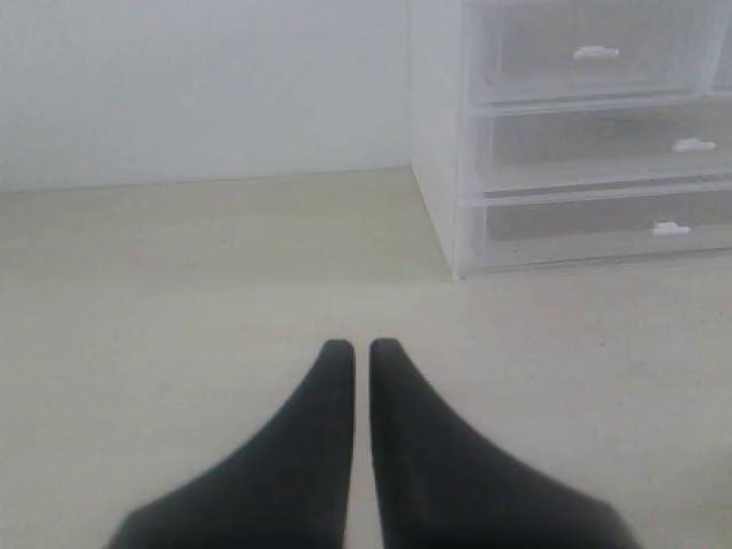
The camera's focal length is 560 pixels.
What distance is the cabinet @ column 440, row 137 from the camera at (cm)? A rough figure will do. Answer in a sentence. The distance between the lens and the cabinet @ column 440, row 137 is 49 cm.
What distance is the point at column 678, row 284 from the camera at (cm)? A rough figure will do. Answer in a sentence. The distance between the lens and the point at column 678, row 284 is 46 cm.
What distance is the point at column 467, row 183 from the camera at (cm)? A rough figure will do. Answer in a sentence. The distance between the lens and the point at column 467, row 183 is 45 cm.
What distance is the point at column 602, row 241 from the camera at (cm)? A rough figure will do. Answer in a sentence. The distance between the lens and the point at column 602, row 241 is 48 cm.
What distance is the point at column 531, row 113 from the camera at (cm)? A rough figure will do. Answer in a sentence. The distance between the lens and the point at column 531, row 113 is 42 cm.
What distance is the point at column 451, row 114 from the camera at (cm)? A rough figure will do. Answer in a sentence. The distance between the lens and the point at column 451, row 114 is 44 cm.
